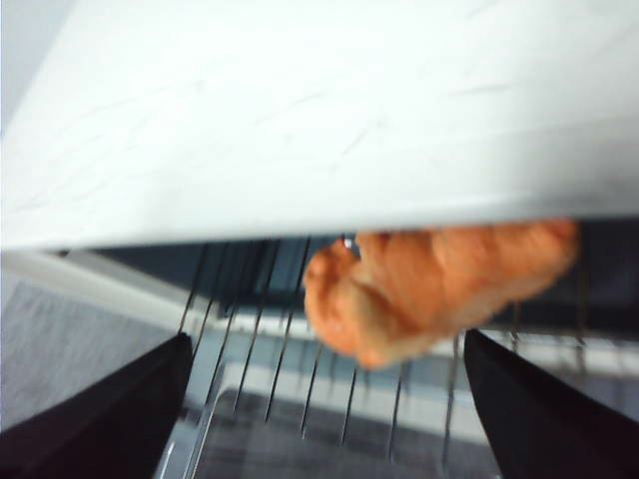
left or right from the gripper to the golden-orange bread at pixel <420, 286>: right
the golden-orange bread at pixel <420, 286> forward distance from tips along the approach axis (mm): 41
